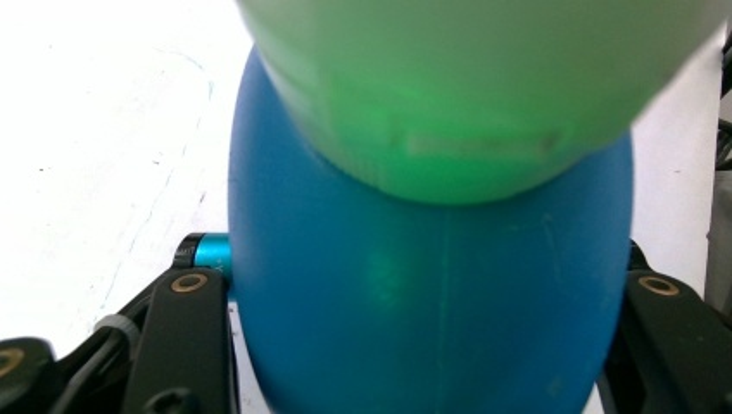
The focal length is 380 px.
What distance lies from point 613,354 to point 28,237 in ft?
0.930

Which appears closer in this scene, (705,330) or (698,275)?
(705,330)

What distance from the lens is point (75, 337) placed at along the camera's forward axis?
198 mm

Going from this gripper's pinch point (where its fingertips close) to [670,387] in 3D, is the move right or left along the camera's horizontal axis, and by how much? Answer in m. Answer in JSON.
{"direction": "right", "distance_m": 0.033}

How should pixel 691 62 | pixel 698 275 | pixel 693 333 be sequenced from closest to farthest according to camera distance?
pixel 693 333, pixel 698 275, pixel 691 62

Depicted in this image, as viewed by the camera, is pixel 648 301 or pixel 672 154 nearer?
pixel 648 301

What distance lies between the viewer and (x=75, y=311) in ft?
0.663

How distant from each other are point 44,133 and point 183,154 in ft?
0.311

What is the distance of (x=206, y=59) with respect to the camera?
0.250 metres

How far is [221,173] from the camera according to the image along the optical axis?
8.83 inches

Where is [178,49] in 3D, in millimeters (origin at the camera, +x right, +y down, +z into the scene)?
(-128, -108, 253)

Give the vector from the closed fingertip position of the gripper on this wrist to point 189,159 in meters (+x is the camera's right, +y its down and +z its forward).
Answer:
(-0.118, -0.036, 0.114)

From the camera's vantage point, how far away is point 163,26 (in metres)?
0.260

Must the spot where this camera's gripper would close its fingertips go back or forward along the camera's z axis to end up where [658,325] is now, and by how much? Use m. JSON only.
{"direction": "back", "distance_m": 0.051}

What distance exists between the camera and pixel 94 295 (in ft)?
0.671

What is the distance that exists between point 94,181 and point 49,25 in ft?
0.438

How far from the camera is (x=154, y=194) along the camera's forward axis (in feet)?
0.727

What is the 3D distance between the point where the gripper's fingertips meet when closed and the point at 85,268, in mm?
195

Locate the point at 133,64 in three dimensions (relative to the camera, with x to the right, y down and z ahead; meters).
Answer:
(-0.157, -0.096, 0.251)

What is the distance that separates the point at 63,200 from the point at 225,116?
0.108 m

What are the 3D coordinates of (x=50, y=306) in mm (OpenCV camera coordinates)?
(-173, 54, 203)

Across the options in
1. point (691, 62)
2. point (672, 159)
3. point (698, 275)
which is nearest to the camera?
point (698, 275)

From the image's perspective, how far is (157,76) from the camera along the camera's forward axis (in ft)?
0.811

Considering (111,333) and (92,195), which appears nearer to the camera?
(111,333)

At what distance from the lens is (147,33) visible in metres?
0.258

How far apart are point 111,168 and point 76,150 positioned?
0.091 feet

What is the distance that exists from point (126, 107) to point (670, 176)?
0.336m
